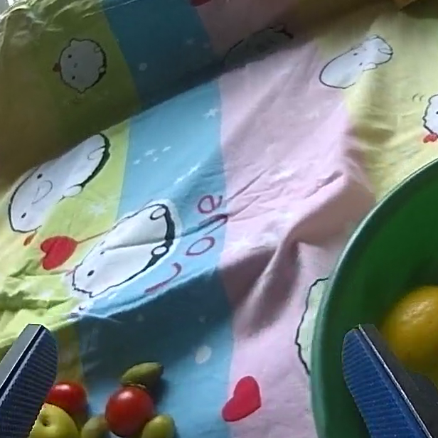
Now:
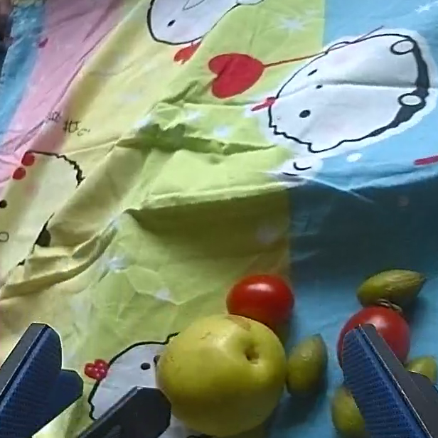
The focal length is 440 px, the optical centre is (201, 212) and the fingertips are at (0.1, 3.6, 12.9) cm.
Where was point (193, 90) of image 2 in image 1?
[30, 266]
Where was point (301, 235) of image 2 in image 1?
[86, 353]
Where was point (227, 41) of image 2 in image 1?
[53, 227]
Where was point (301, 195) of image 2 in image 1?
[81, 326]
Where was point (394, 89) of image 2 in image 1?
[150, 245]
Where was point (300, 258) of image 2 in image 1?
[89, 368]
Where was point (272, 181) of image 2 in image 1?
[64, 320]
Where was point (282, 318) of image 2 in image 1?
[78, 407]
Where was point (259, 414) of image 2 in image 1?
out of view
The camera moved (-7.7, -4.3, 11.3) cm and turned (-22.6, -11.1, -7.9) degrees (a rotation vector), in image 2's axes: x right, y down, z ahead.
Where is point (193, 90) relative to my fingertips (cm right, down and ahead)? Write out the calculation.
Match in image 1: (30, 266)
Lens distortion: too large to triangulate
Estimated depth ≈ 30.6 cm
Right of the camera ≈ -0.6 cm
Down from the camera ≈ -8.7 cm
Offset = (right, down, depth) - fingertips = (-0.6, -8.7, 30.6) - (0.1, 3.6, 12.9) = (-0.7, -12.3, 17.7) cm
Would the fingertips close on that exact spot? no
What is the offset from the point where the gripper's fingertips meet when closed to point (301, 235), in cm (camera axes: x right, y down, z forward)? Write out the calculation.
Match in image 1: (86, 353)
Lens distortion: too large to triangulate
Estimated depth ≈ 21.5 cm
Right of the camera = (x - centre x) * depth / focal length = (301 - 201) * 21.5 / 440 = 4.9 cm
Down from the camera = (y - centre y) * depth / focal length = (235 - 212) * 21.5 / 440 = 1.1 cm
Offset = (right, down, depth) - fingertips = (4.9, 1.1, 21.5) - (0.1, 3.6, 12.9) = (4.8, -2.5, 8.6) cm
Would the fingertips close on that exact spot? no
